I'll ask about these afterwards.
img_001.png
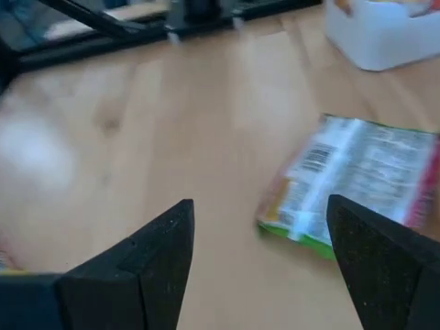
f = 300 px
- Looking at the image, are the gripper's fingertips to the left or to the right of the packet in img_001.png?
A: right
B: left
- B
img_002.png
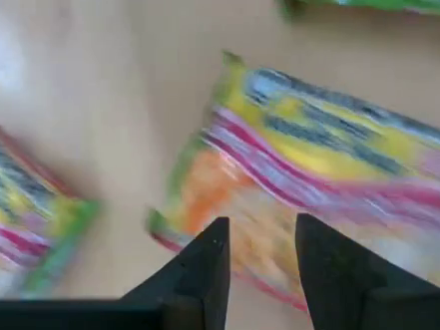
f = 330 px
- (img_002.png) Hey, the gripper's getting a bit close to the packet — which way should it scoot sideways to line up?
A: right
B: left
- B
